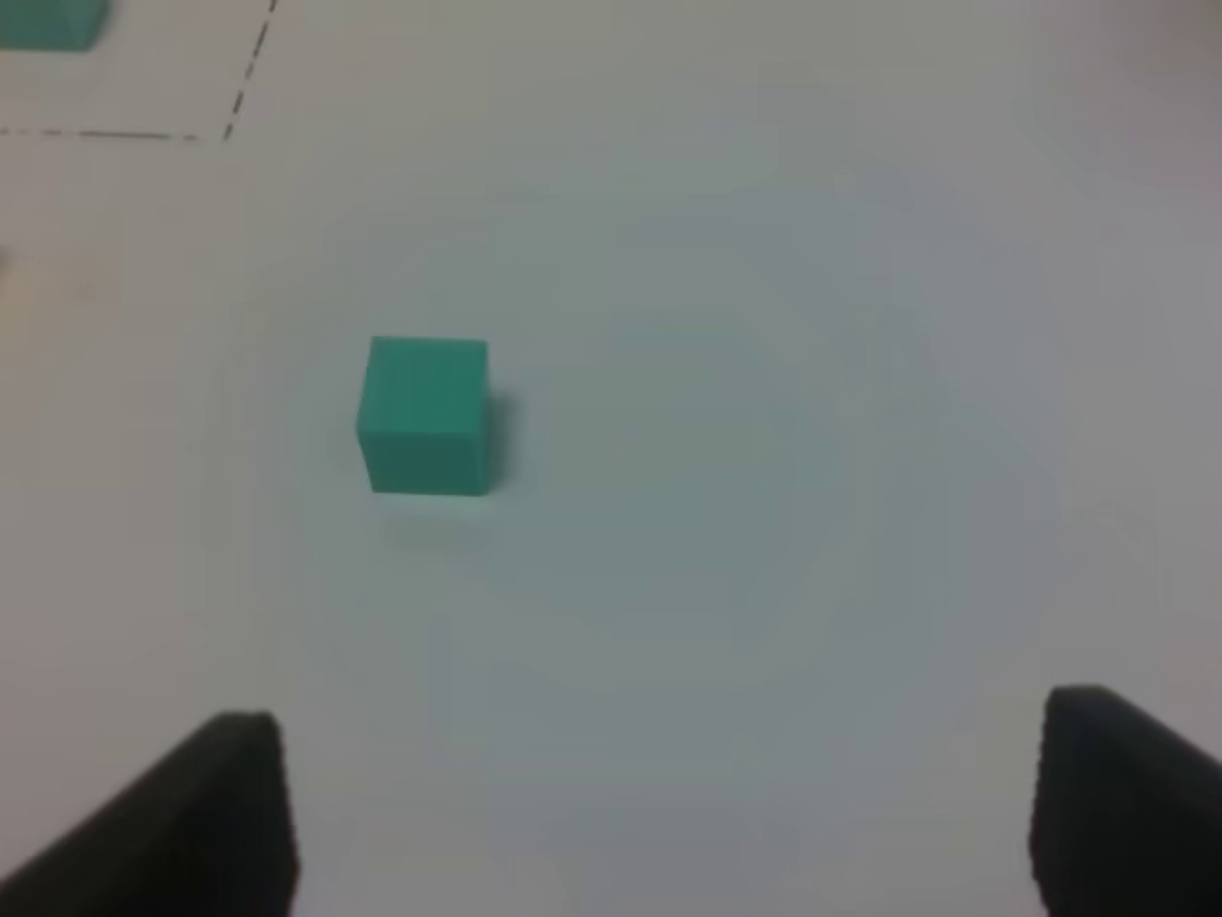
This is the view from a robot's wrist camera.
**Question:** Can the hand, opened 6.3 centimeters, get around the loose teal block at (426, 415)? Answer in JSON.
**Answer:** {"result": true}

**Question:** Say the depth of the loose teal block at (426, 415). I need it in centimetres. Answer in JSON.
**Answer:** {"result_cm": 37.7}

